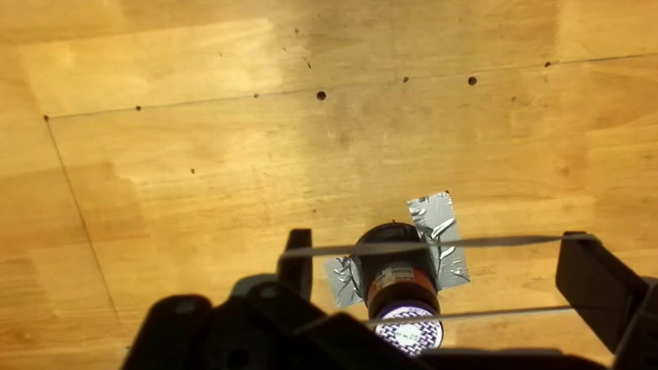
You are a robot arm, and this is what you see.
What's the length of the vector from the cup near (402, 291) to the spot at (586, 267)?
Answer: roughly 30.3 cm
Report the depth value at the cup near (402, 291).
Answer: roughly 43.2 cm
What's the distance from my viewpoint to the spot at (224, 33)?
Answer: roughly 47.5 cm
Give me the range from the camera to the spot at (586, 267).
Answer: roughly 13.9 cm
